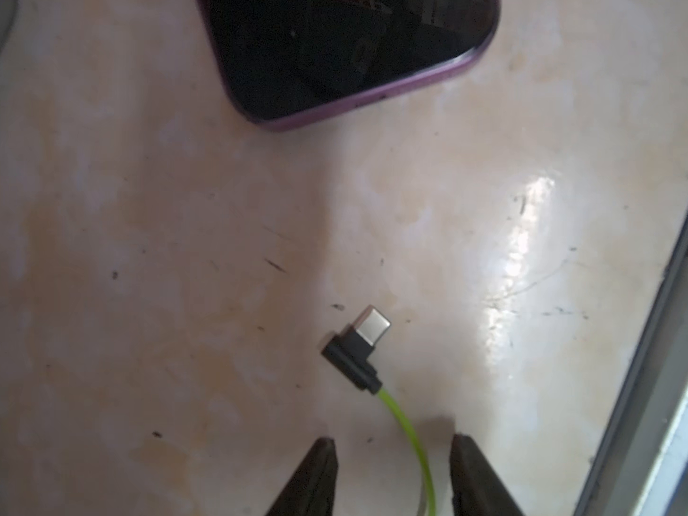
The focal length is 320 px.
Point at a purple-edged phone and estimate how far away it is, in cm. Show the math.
Pixel: (349, 58)
Opposite edges: (216, 62), (472, 62)
Apparent size = 472 − 216 = 256 px
Physical size ≈ 6.6 cm
Depth = focal length × physical size / apparent size = 320 × 6.6 / 256 = 8.2 cm
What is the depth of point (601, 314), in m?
0.094
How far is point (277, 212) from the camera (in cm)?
9.3
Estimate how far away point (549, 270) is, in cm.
9.2
